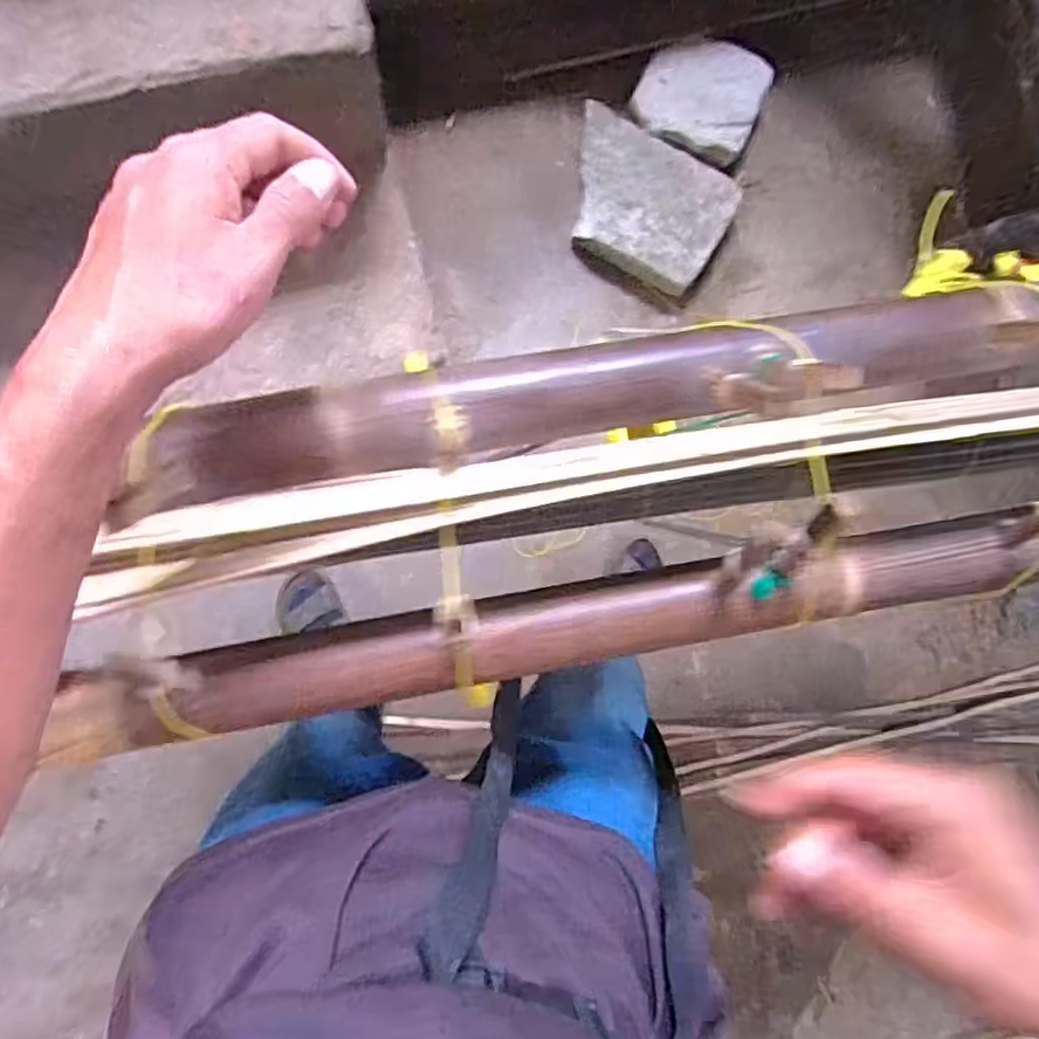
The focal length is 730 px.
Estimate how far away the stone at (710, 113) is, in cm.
118.4
